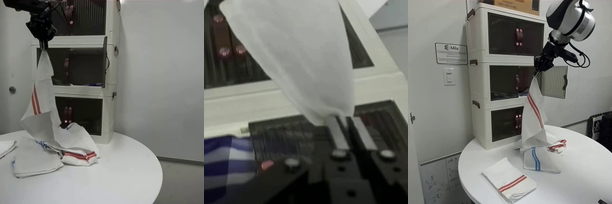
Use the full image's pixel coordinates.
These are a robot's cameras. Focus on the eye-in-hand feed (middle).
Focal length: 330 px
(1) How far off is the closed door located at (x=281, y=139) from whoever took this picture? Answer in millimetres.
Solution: Approx. 403 mm
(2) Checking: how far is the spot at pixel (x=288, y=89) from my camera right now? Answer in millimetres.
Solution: Approx. 166 mm
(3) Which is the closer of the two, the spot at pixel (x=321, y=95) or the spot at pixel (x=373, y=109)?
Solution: The spot at pixel (x=321, y=95)
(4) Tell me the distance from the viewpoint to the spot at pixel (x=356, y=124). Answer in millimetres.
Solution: Approx. 163 mm
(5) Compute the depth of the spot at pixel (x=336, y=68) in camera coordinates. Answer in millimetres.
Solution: Approx. 164 mm
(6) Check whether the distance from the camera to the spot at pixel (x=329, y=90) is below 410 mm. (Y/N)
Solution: Y
